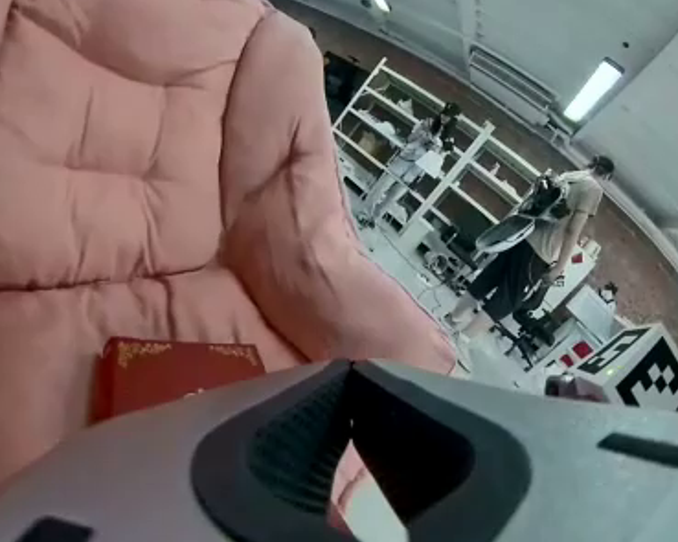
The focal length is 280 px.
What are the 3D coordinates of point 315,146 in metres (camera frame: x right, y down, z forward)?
(-0.042, -0.210, 0.434)

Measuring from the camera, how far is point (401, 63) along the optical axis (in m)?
3.598

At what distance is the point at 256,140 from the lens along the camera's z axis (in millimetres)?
411

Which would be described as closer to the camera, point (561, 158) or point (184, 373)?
point (184, 373)

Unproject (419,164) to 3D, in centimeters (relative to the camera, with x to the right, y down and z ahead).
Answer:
(67.5, -88.1, 212.7)

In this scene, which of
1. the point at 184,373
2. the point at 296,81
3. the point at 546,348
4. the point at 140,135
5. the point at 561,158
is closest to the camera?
the point at 184,373

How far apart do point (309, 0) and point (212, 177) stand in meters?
6.115

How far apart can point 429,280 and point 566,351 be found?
1.740 m

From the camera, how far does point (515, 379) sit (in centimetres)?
249.9

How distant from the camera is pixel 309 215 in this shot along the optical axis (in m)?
0.402

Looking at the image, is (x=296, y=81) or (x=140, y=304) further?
(x=296, y=81)

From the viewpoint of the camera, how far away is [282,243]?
396 mm

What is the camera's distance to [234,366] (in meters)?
0.305

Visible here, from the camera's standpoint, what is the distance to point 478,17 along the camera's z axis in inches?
89.28

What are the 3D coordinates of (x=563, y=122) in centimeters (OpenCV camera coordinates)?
(301.4, -190.2, 270.3)

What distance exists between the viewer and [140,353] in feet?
0.796

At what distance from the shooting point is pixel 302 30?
17.01 inches

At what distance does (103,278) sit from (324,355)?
0.306 m

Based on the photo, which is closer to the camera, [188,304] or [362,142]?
[188,304]

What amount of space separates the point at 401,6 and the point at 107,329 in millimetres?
4920

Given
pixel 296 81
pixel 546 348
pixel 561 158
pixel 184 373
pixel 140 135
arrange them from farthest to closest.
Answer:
pixel 561 158 > pixel 546 348 > pixel 296 81 > pixel 140 135 > pixel 184 373

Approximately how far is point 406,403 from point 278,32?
584 millimetres

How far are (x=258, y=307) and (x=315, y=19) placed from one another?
19.225 ft
